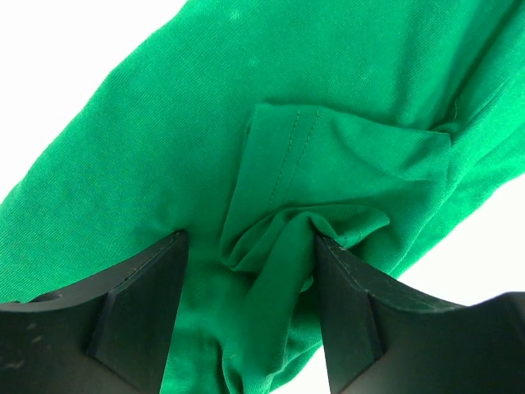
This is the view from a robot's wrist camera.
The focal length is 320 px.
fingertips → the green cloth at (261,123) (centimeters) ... 5
